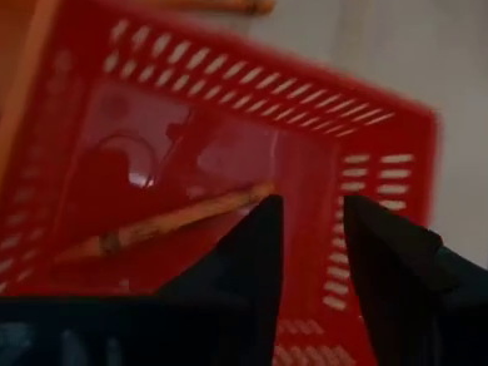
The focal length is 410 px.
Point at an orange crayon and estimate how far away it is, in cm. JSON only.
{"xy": [101, 246], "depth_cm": 16.3}
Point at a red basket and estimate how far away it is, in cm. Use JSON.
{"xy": [177, 115], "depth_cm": 18.3}
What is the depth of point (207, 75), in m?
0.163
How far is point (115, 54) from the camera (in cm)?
15.2
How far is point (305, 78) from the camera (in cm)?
15.9
